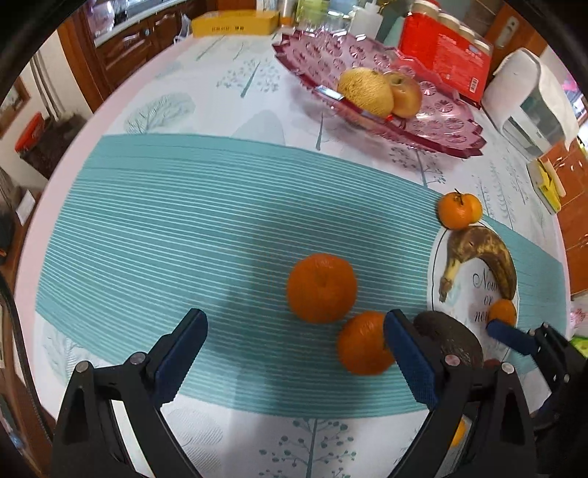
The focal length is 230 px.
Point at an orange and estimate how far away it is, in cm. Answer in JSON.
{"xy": [321, 289], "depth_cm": 13.0}
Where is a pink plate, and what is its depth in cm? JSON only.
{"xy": [444, 125], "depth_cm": 22.0}
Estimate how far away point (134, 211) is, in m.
0.165
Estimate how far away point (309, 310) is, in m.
0.132
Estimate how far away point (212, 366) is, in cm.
13.8
